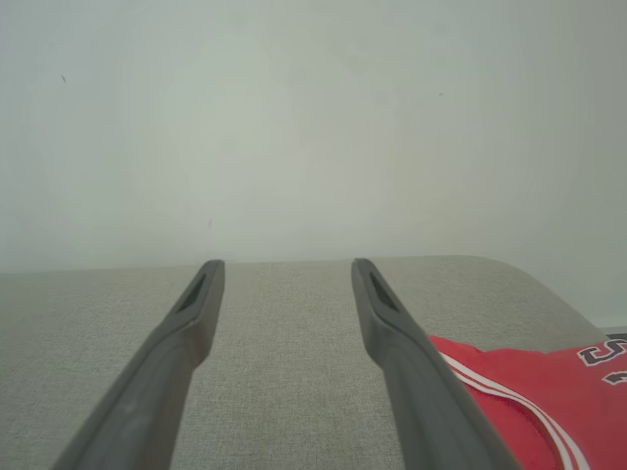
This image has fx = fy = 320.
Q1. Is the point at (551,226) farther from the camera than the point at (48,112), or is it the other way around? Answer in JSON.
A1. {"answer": "point at (551,226)"}

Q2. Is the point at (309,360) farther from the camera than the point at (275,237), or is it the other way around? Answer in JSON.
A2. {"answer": "point at (275,237)"}

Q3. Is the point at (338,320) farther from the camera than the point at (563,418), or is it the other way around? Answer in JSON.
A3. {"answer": "point at (338,320)"}

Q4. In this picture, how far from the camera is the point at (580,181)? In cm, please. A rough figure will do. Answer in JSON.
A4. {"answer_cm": 54}

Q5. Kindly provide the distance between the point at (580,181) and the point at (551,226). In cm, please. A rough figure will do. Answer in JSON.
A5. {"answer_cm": 8}

